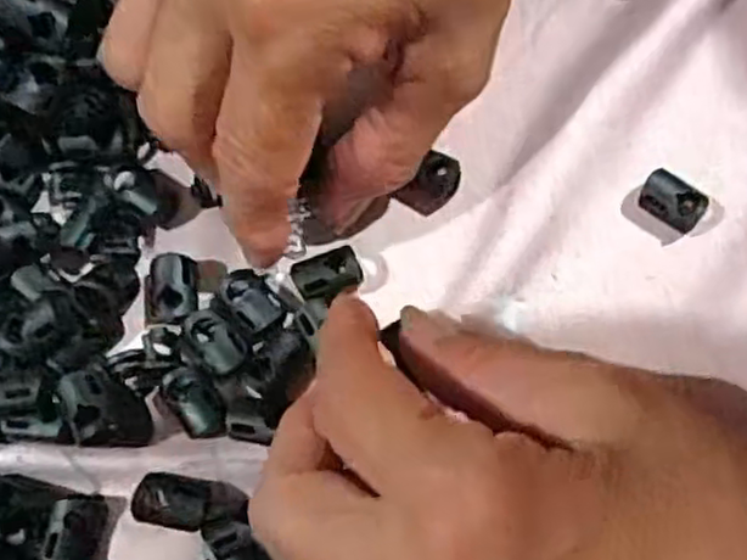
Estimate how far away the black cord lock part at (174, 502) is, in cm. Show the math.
Edge pixels: (129, 503), (209, 503)
Real size ≈ 2.2 cm
Size in the image = 209 - 129 = 80 px
Focal length ≈ 830 px
Depth = focal length * real size / size in the image = 830 * 2.2 / 80 = 22.8 cm
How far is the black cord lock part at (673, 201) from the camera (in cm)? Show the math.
Edge pixels: (643, 182), (702, 219)
Real size ≈ 2.1 cm
Size in the image = sqrt((702 - 643)^2 + (219 - 182)^2) = 70 px
Depth = focal length * real size / size in the image = 830 * 2.1 / 70 = 24.9 cm
